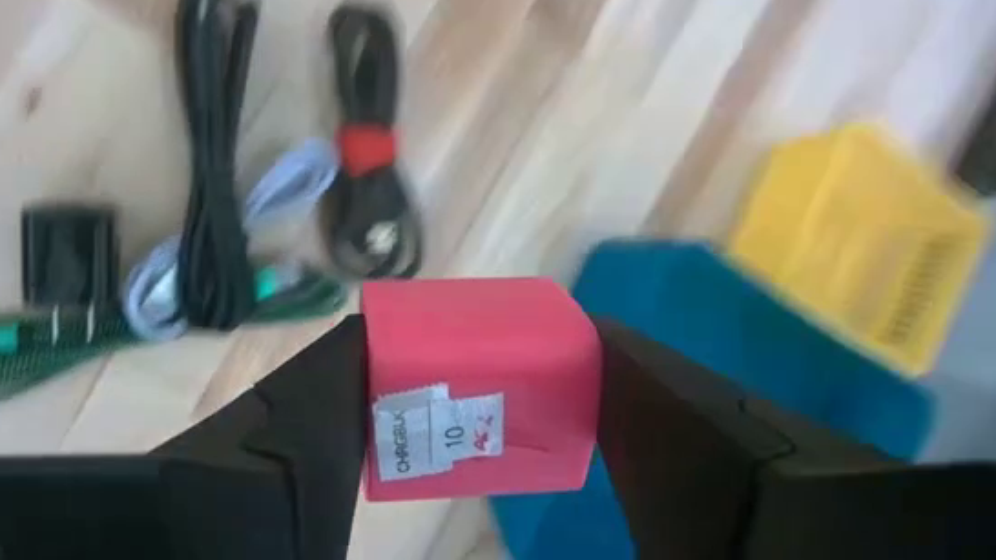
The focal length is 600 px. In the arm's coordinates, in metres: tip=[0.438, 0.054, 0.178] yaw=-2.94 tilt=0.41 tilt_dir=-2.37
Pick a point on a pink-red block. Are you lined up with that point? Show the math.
Pink-red block: at (477, 385)
Where the gripper would land: (481, 338)
Offset right in the image ≈ -0.008 m
Offset up in the image ≈ -0.003 m
Image right, in the arm's axes = (cos(yaw), sin(yaw)) = (cos(-2.94), sin(-2.94)) = (-0.980, -0.200)
Image up, in the arm's axes = (-sin(yaw), cos(yaw)) = (0.200, -0.980)
Move = offset right × image right + offset up × image up = -0.008 × (-0.980, -0.200) + (-0.003) × (0.200, -0.980) = (0.007, 0.005) m
Goal = tip + move = (0.438, 0.054) + (0.007, 0.005) = (0.445, 0.059) m
Length of the move = √(0.007² + 0.005²) = 0.009 m
Lined up (within 0.02 m)? 0.009 < 0.02, so yes
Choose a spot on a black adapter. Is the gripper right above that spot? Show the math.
Black adapter: at (68, 256)
Where the gripper would land: (481, 338)
Offset right in the image ≈ -0.098 m
Offset up in the image ≈ -0.008 m (measured in the arm's xy plane; from this camera angle, the point appears above the landing spot)
Image right, in the arm's axes = (cos(yaw), sin(yaw)) = (cos(-2.94), sin(-2.94)) = (-0.980, -0.200)
Image up, in the arm's axes = (-sin(yaw), cos(yaw)) = (0.200, -0.980)
Move = offset right × image right + offset up × image up = -0.098 × (-0.980, -0.200) + (-0.008) × (0.200, -0.980) = (0.094, 0.027) m
Goal = tip + move = (0.438, 0.054) + (0.094, 0.027) = (0.532, 0.081) m
Length of the move = √(0.094² + 0.027²) = 0.098 m
Lined up (within 0.02 m)? 0.098 ≥ 0.02, so no
